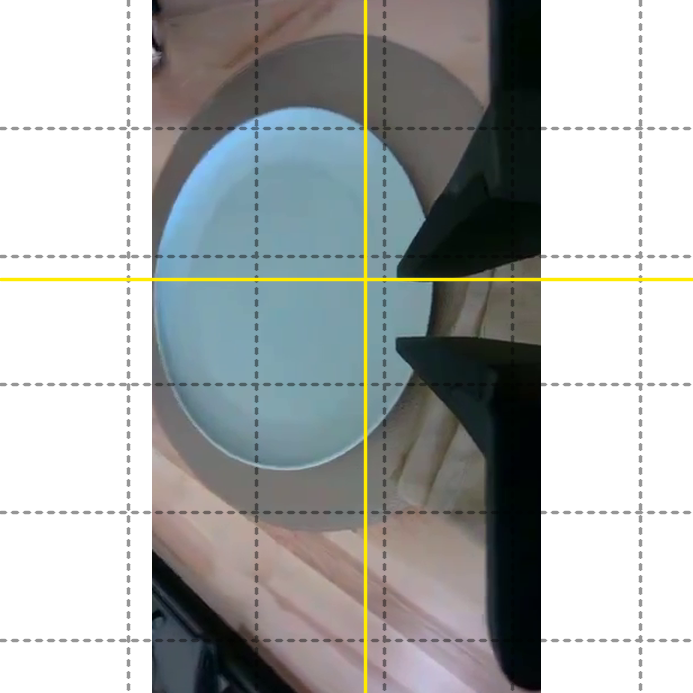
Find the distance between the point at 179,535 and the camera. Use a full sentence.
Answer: Measured from the camera, the point at 179,535 is 36.8 cm away.
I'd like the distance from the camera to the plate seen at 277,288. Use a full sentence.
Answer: The z-distance from the camera to the plate seen at 277,288 is 29.0 cm.
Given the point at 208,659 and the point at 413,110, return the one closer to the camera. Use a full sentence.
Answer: Comparing the point at 208,659 and the point at 413,110, the smaller distance from the camera belongs to the point at 413,110.
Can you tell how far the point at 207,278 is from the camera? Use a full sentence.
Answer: The photo places the point at 207,278 at a depth of 33.6 cm.
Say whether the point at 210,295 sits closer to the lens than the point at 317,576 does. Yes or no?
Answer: No.
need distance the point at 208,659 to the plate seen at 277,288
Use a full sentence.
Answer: distance from the point at 208,659 to the plate seen at 277,288 is roughly 31.9 cm
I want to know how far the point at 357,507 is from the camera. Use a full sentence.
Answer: From the lens, the point at 357,507 is about 26.1 cm away.
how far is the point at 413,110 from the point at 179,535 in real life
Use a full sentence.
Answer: A string stretched from the point at 179,535 to the point at 413,110 would measure 42.8 cm.
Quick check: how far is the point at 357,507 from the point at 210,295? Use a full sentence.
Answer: A straight line from the point at 357,507 to the point at 210,295 would be 22.1 cm long.
